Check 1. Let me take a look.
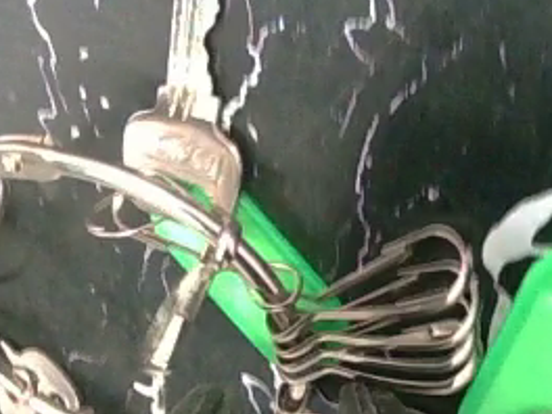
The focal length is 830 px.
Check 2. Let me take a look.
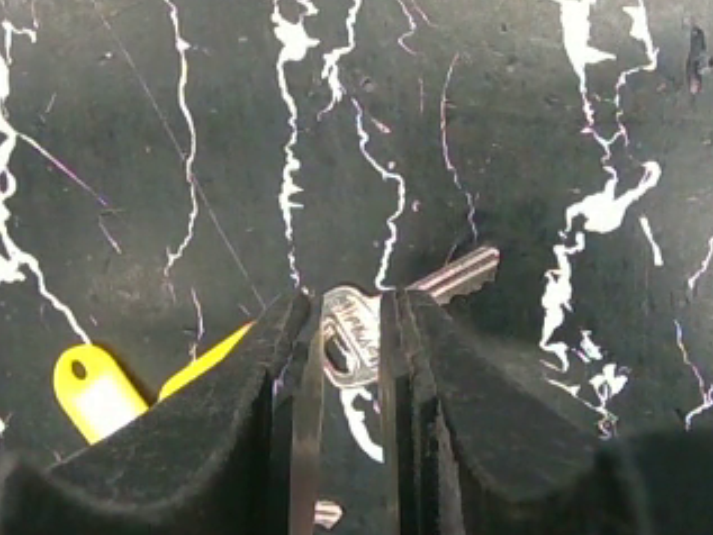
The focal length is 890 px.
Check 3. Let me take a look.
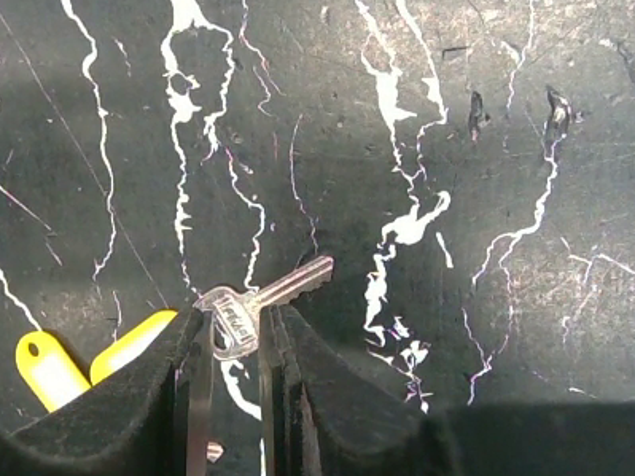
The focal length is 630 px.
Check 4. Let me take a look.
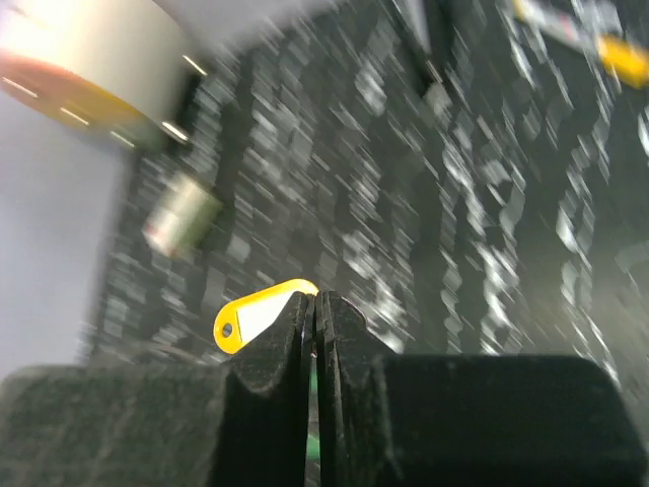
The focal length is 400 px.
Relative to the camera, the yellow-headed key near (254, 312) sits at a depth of 6.3 in.
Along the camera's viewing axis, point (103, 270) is 29.5 in out.
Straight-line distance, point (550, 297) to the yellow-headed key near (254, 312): 9.6 in.
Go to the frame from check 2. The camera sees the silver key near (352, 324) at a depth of 8.5 in.
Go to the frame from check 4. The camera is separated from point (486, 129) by 14.5 in.
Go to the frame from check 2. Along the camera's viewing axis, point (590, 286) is 7.8 in out.
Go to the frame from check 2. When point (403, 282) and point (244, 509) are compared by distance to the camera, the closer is point (244, 509).
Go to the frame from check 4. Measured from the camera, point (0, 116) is 25.7 in away.
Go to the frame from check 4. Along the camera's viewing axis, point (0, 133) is 25.7 in out.
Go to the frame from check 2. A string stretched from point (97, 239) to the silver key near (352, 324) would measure 2.8 in.
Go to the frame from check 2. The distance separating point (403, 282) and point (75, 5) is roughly 4.2 in.
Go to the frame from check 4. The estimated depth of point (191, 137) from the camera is 26.9 in.
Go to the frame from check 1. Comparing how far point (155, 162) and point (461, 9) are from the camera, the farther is point (155, 162).
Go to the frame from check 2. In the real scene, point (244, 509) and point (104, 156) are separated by 6.5 in, point to point.
